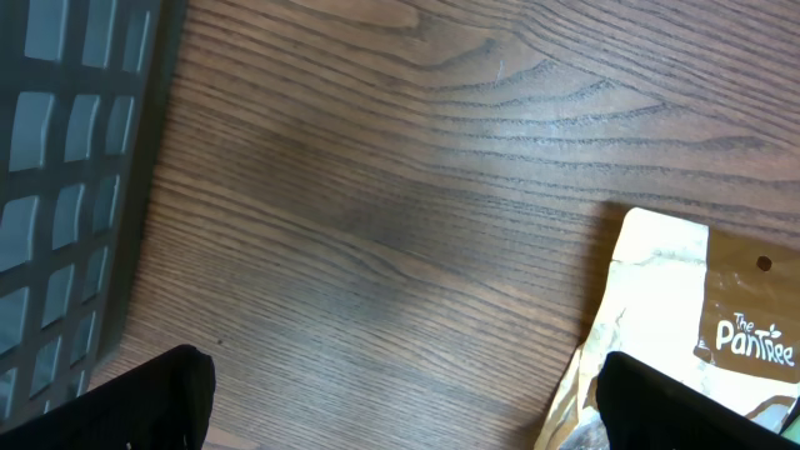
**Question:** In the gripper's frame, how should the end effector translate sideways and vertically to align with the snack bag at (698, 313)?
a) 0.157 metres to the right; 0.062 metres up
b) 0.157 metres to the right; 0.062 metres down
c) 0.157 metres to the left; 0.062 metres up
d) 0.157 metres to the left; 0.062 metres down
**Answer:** b

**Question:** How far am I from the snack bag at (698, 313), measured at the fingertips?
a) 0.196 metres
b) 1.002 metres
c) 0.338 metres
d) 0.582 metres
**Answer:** a

